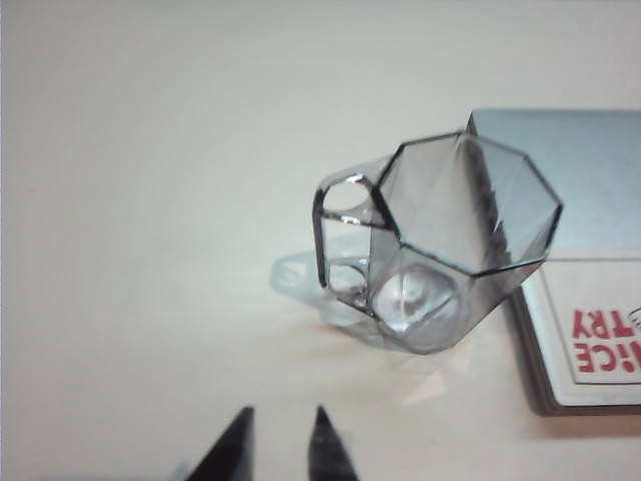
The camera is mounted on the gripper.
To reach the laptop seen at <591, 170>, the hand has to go right.
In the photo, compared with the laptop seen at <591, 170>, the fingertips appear lower.
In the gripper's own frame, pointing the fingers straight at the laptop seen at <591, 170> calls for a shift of 0.194 m right and 0.034 m down.
